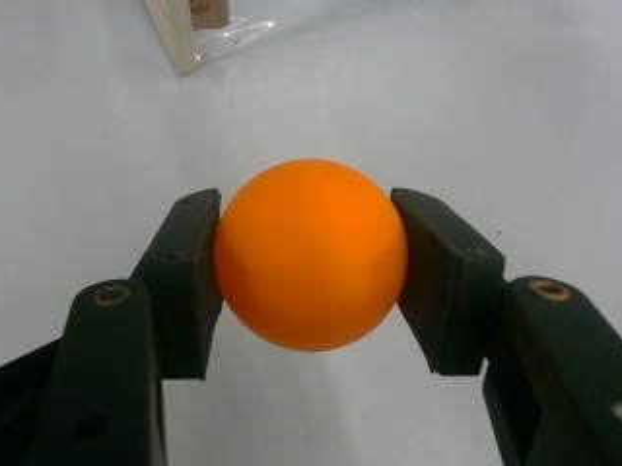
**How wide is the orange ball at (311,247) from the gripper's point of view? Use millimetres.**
~42 millimetres

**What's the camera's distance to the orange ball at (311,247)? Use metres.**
~0.085 metres

